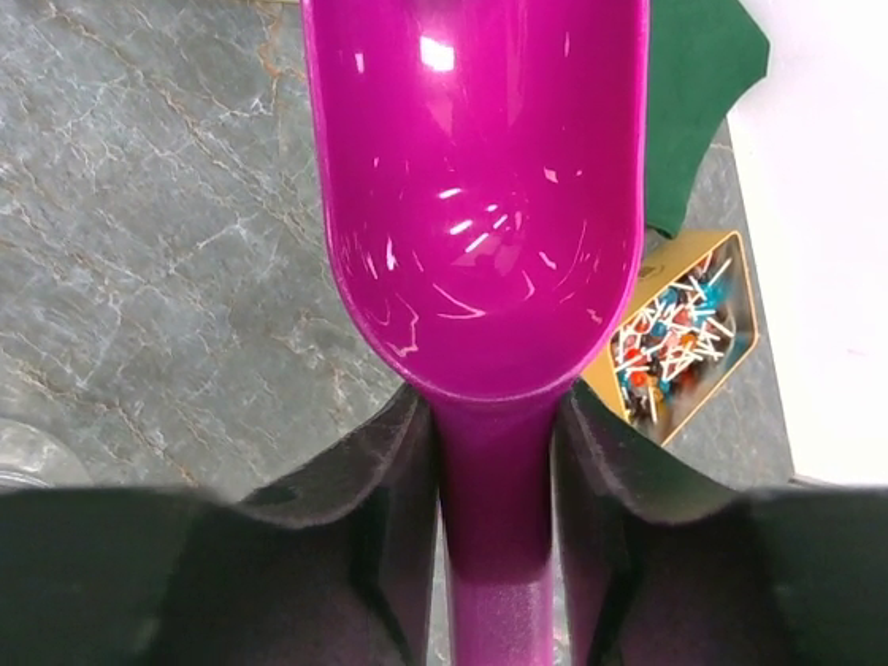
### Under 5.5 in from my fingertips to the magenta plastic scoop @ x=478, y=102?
Yes

